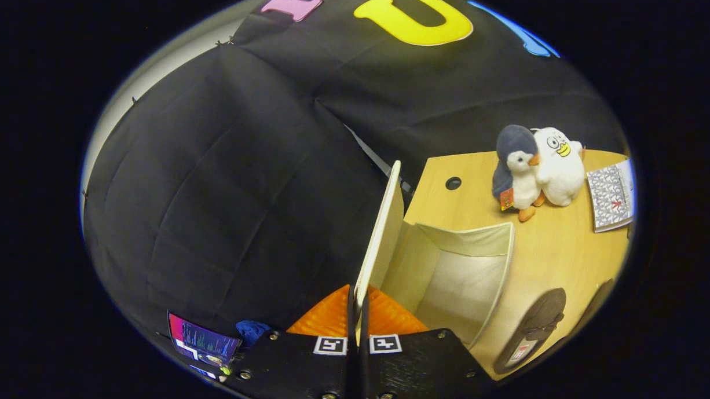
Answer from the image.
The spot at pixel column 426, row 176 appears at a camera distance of 66.7 cm.
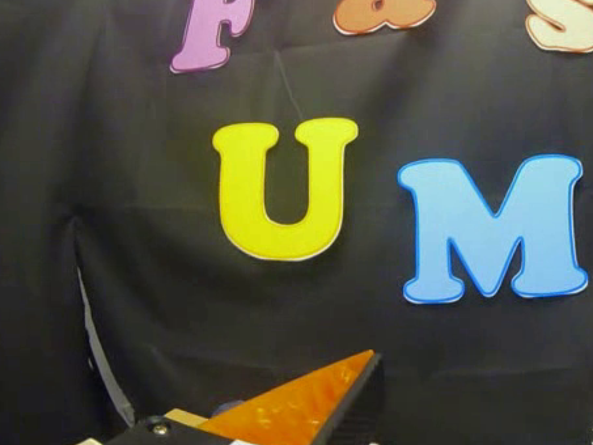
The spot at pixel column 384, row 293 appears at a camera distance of 76.5 cm.
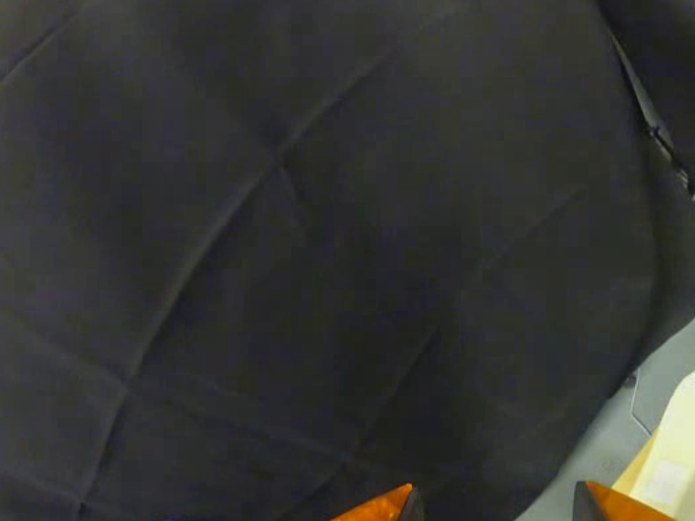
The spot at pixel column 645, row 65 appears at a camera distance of 55.1 cm.
